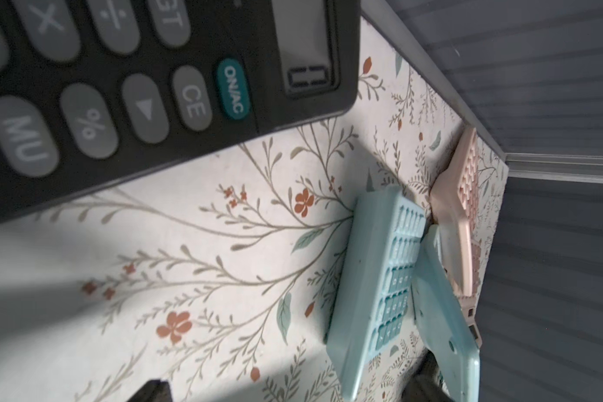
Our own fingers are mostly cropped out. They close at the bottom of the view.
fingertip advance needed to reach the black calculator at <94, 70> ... 2.0 centimetres
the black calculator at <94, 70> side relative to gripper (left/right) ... left
